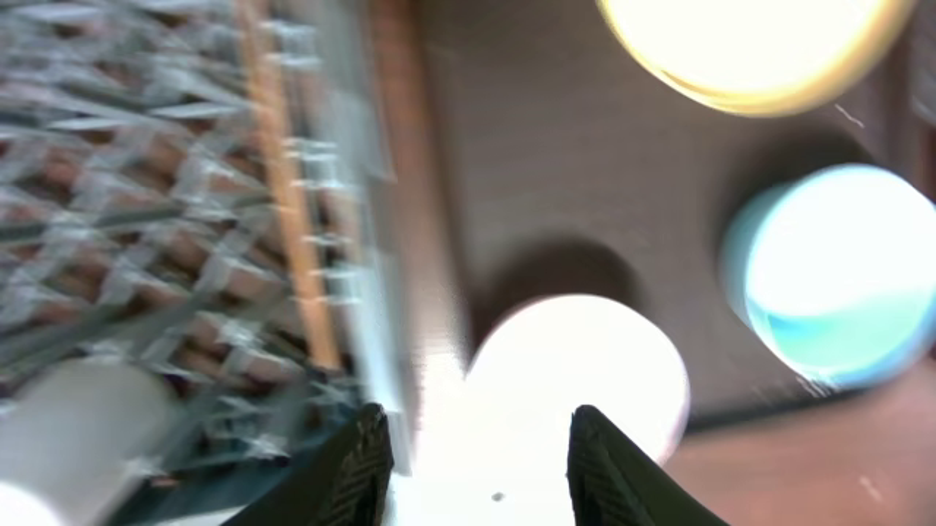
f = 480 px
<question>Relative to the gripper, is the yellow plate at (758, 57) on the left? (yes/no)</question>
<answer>no</answer>
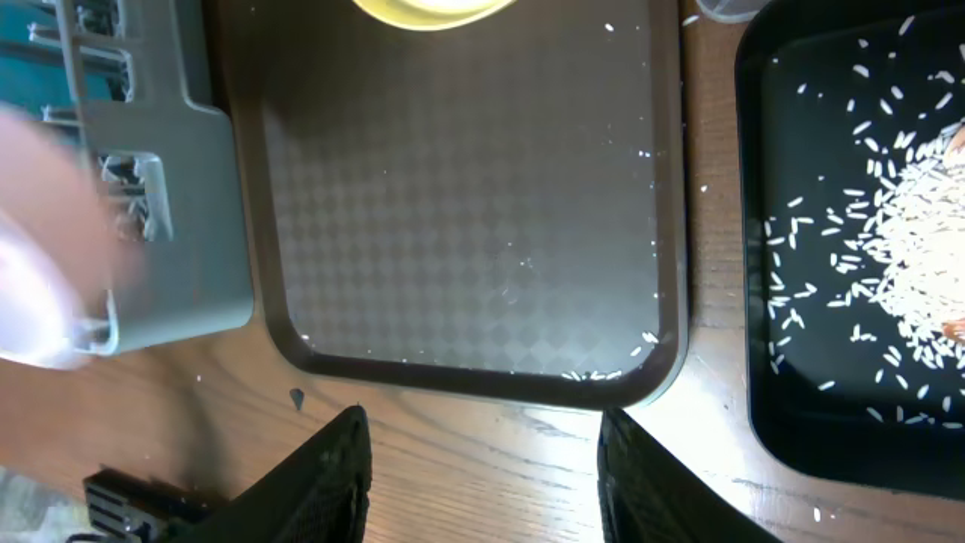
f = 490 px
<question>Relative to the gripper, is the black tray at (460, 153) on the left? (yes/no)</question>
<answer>yes</answer>
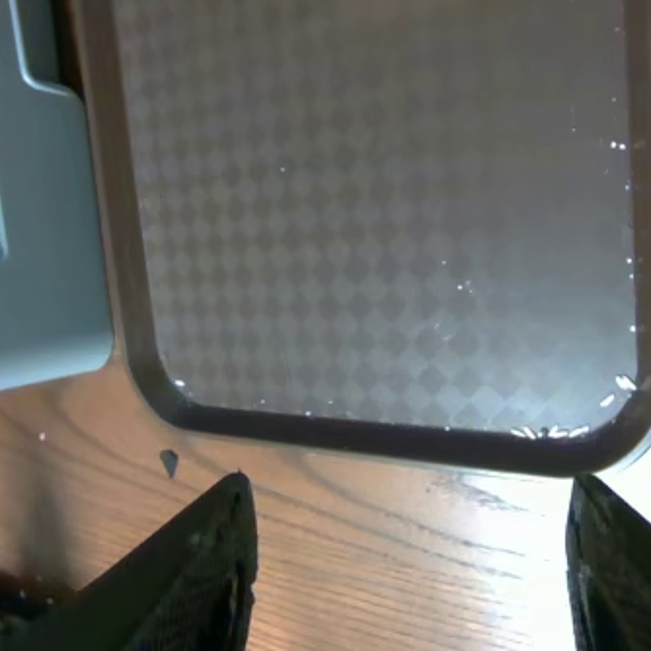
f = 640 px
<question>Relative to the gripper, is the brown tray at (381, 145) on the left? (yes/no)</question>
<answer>yes</answer>
